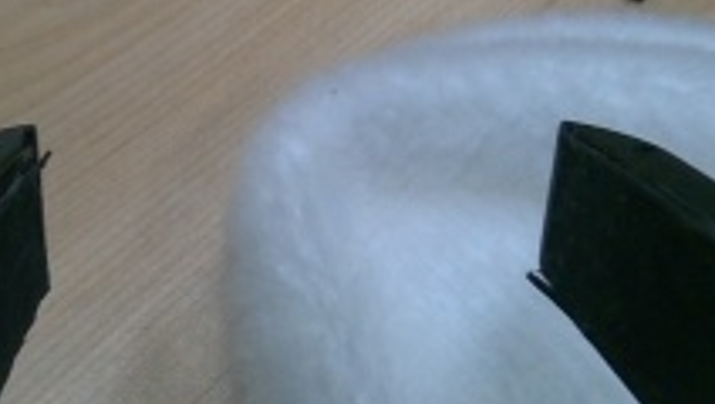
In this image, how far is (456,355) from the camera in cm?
16.7

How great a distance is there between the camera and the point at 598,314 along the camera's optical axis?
0.327ft

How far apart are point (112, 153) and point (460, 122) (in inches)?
3.38

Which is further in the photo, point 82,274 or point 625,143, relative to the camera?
point 82,274

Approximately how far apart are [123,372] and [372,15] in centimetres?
11.0

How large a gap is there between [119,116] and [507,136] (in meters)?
0.095

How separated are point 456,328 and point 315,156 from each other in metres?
0.050

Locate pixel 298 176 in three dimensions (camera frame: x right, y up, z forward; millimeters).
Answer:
(-15, 6, 177)

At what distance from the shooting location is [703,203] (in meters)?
0.085

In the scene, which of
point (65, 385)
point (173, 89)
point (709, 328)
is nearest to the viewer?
point (709, 328)

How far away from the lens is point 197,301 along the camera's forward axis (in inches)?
6.43

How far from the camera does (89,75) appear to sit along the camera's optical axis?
0.587 ft

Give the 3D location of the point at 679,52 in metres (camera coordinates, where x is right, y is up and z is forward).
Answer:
(0.080, 0.039, 0.201)

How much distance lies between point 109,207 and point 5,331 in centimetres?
9.0

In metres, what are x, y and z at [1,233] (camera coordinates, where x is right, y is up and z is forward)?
(-0.040, -0.004, 0.078)

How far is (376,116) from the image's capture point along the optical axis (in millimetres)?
184

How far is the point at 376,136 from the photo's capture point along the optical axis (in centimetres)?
18.3

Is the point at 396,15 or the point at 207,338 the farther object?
the point at 396,15

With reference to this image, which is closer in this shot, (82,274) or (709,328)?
(709,328)

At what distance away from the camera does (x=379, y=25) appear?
194 millimetres

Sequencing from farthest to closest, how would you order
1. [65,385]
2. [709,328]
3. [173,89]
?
[173,89] > [65,385] > [709,328]

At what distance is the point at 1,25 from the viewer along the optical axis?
0.594ft

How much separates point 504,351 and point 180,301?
7.1cm
